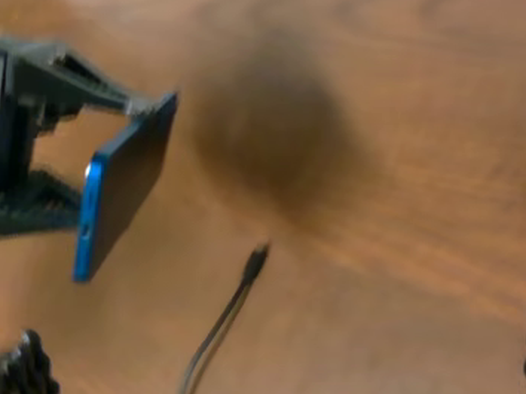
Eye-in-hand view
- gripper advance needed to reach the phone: 17 centimeters
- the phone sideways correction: left by 8 centimeters
